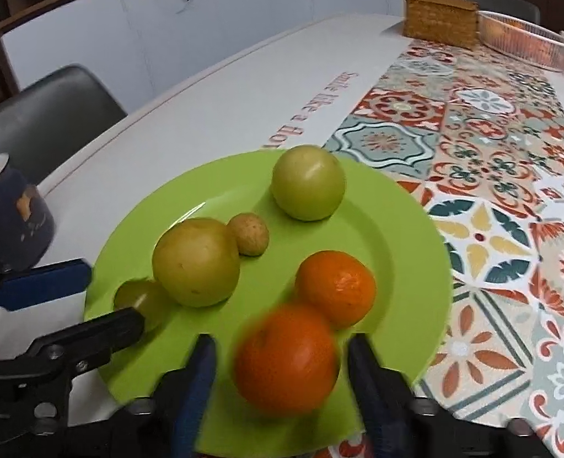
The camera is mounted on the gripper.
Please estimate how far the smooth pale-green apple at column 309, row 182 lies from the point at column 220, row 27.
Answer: About 123.0 centimeters.
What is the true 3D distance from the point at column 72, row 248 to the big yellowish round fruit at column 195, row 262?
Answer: About 16.2 centimeters.
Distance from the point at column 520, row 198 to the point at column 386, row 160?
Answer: About 12.5 centimeters.
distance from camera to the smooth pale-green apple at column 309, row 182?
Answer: About 20.6 centimeters.
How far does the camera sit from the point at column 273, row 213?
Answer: About 24.1 centimeters.
